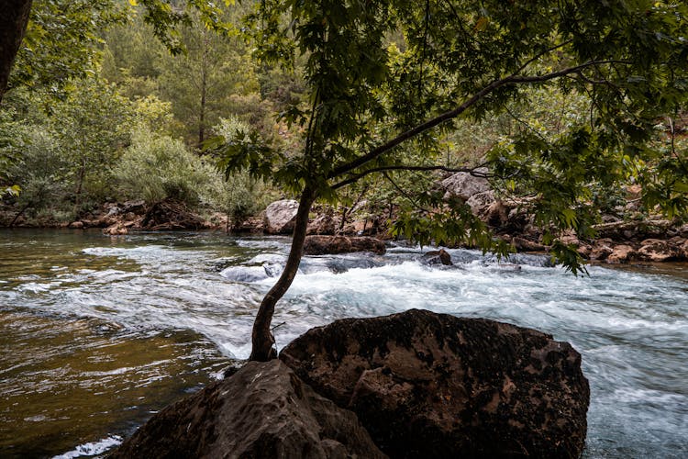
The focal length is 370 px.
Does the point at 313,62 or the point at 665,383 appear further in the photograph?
the point at 665,383

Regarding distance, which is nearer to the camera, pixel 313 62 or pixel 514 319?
pixel 313 62

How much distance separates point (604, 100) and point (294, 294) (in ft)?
21.4

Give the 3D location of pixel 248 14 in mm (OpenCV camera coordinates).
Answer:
(-1114, -2500, 4250)

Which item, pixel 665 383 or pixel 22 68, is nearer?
pixel 665 383

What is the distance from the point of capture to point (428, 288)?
8.90 m

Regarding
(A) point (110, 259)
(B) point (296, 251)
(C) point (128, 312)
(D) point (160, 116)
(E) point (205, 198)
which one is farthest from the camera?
(D) point (160, 116)

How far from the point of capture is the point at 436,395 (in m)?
2.70

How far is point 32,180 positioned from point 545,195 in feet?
94.9

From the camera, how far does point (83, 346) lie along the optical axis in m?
4.35

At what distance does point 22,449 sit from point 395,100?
13.5ft

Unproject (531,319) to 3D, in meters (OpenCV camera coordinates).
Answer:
(3.32, 1.60, 6.47)

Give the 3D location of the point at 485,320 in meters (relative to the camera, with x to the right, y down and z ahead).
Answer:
(1.24, 0.80, 3.21)

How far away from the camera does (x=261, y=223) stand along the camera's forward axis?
2300cm

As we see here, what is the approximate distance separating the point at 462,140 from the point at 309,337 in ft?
89.4

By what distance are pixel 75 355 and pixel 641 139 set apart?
220 inches

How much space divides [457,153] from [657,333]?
2489 centimetres

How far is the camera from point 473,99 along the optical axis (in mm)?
2900

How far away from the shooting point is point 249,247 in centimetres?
1509

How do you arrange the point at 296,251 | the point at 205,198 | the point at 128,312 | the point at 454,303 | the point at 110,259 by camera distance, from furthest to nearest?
1. the point at 205,198
2. the point at 110,259
3. the point at 454,303
4. the point at 128,312
5. the point at 296,251

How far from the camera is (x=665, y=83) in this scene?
238 centimetres

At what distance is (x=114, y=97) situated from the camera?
25.5 metres

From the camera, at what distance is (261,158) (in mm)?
2289
